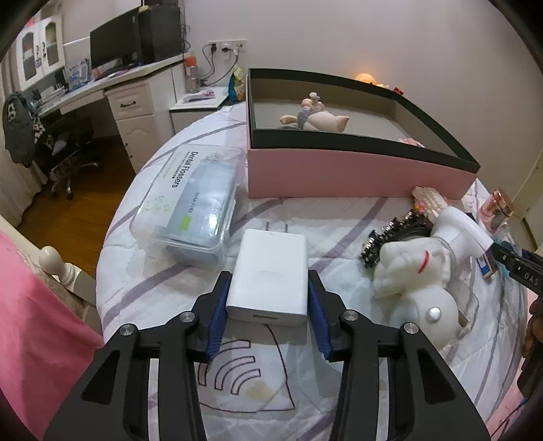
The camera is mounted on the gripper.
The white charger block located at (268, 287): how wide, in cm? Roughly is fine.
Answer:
4 centimeters.
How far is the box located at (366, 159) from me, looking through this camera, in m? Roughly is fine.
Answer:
0.14 meters.
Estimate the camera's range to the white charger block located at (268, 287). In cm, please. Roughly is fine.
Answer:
10 centimeters.
